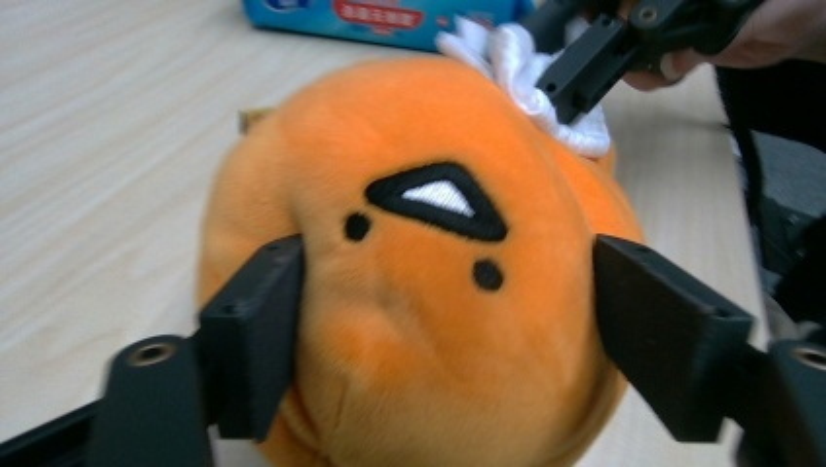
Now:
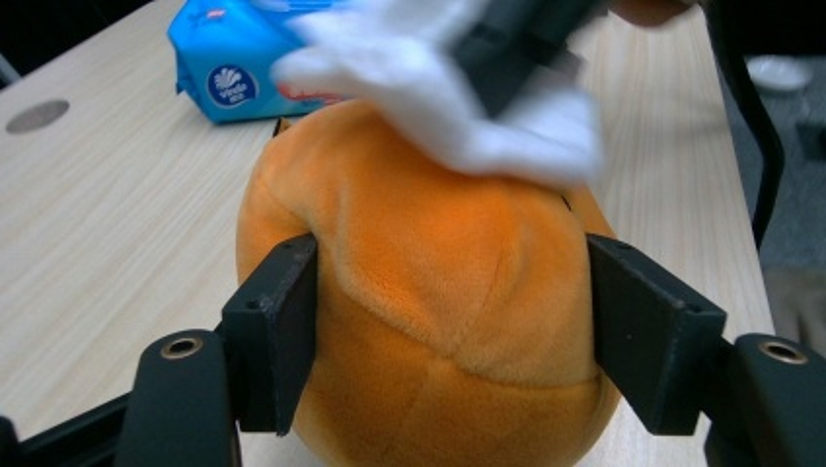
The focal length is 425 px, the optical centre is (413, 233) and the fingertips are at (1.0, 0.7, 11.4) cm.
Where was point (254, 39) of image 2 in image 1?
out of view
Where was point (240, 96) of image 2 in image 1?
[292, 2]
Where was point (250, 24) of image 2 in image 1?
out of view
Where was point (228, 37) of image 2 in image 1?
out of view
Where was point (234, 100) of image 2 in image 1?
[285, 4]
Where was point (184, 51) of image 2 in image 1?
out of view
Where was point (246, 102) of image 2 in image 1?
[296, 10]
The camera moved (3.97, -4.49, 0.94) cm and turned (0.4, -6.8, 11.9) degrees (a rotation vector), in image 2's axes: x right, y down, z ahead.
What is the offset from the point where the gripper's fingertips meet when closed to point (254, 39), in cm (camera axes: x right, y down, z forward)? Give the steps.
In image 1: out of view, so can't triangulate
Depth ≈ 26.7 cm
Right of the camera ≈ -10.1 cm
Down from the camera ≈ -12.3 cm
From the fingertips = (right, down, depth) - fingertips = (-10.1, -12.3, 26.7) - (1.0, 0.7, 11.4) = (-11.1, -13.0, 15.3) cm
If I closed now, would that point be between the fingertips? no
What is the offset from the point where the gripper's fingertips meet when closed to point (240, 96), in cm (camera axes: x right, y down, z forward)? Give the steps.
In image 1: (292, 2)
Lens distortion: small
Corrected for the turn = (292, 2) rotated by (-0.4, 6.8, -11.9) degrees = (302, 37)
Shift in x = 302 - 240 = 62 px
Pixels from centre = 302 - 413 = -111 px
Depth = (focal length * move right - pixels from centre * move ahead) / shift = (425 * 3.97 - (-111) * 0.94) / 62 = (1687.25 - (-104.34)) / 62 = 1791.59 / 62 = 28.9 cm
Right of the camera = (x - centre x) * depth / focal length = (240 - 413) * 28.9 / 425 = -11.8 cm
Down from the camera = (y - centre y) * depth / focal length = (96 - 233) * 28.9 / 425 = -9.3 cm
From the fingertips = (right, down, depth) - fingertips = (-11.8, -9.3, 28.9) - (1.0, 0.7, 11.4) = (-12.8, -10.0, 17.5) cm
If I closed now, would that point be between the fingertips? no
